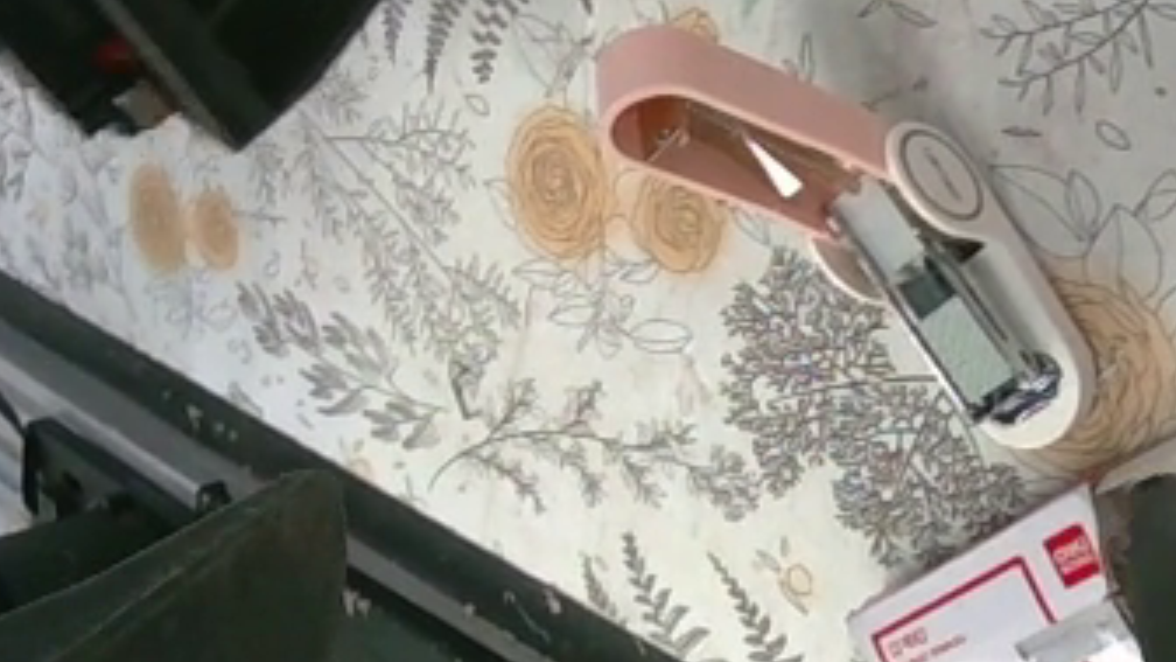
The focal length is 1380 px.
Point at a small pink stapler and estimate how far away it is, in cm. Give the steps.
Pixel: (904, 218)
Opposite edges: (630, 31), (1091, 378)
Apparent size = √((1091 − 630)² + (378 − 31)²) = 577 px
Actual size ≈ 10.7 cm
Distance from the camera = focal length × actual size / apparent size = 1380 × 10.7 / 577 = 25.6 cm
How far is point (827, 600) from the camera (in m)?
0.319
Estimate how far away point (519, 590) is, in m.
0.401
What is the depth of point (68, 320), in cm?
56.4
